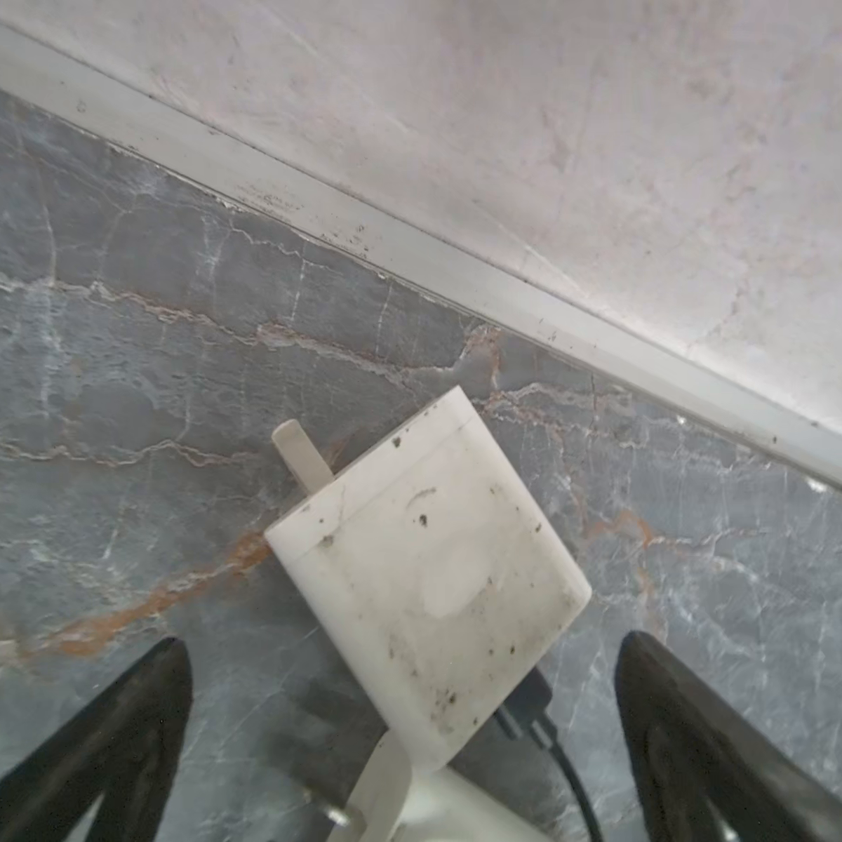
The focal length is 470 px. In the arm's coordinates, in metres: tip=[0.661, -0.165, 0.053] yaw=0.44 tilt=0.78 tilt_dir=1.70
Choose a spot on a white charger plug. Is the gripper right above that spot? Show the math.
White charger plug: pixel (433, 577)
Spot straight below the gripper: (403, 671)
Error right in the picture ≈ 0.006 m
Error up in the picture ≈ 0.017 m
Picture right, in the arm's axes = (cos(yaw), sin(yaw)) = (cos(0.44), sin(0.44)) = (0.905, 0.426)
Picture up, in the arm's axes = (-sin(yaw), cos(yaw)) = (-0.426, 0.905)
Move = error right × picture right + error up × picture up = 0.006 × (0.905, 0.426) + 0.017 × (-0.426, 0.905) = (-0.002, 0.018) m
New position = tip + move = (0.661, -0.165) + (-0.002, 0.018) = (0.659, -0.147) m
Distance to move = √((-0.002)² + 0.018²) = 0.018 m
Lined up (within 0.02 m)? 0.018 < 0.02, so yes
